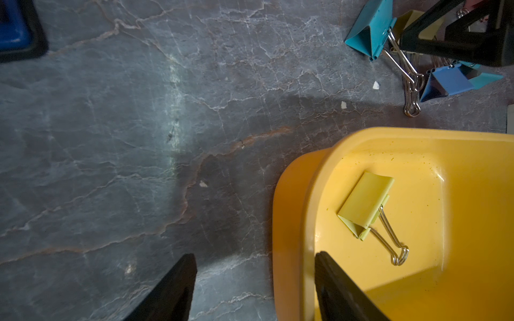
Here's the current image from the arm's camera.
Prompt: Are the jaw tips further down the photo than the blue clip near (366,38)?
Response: Yep

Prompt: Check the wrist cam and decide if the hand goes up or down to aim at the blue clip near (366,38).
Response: up

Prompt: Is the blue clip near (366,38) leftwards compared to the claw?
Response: Nope

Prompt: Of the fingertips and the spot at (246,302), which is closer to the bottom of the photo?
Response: The spot at (246,302)

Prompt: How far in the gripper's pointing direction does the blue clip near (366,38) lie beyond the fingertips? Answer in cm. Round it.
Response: 14

